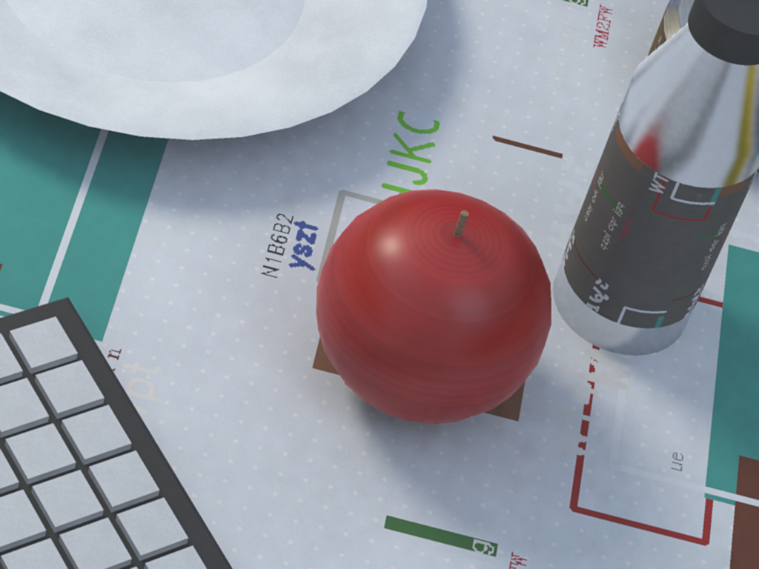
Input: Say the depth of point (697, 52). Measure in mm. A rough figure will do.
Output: roughly 740 millimetres
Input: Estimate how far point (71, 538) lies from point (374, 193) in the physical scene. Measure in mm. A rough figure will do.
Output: roughly 198 millimetres
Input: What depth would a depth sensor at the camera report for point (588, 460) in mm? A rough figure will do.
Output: roughly 793 millimetres
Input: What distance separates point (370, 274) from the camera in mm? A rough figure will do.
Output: roughly 746 millimetres
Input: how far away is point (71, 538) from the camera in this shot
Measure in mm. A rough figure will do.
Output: roughly 713 millimetres
